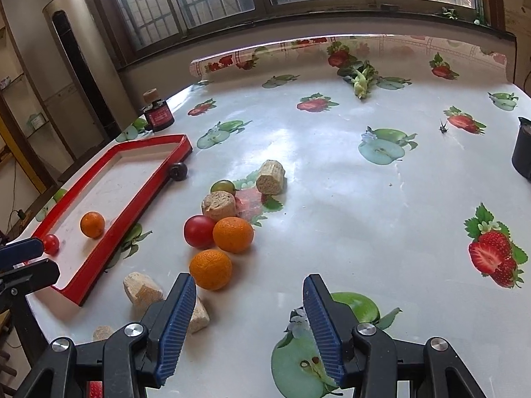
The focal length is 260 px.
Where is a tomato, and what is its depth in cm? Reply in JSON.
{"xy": [199, 225], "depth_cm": 24.6}
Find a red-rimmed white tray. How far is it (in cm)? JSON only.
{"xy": [119, 185], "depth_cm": 40.3}
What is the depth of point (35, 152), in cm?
155.8
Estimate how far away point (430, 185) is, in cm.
22.9
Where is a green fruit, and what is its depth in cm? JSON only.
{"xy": [223, 185], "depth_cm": 28.6}
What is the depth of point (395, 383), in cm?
5.0
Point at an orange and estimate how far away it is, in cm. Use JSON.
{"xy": [211, 265], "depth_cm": 20.3}
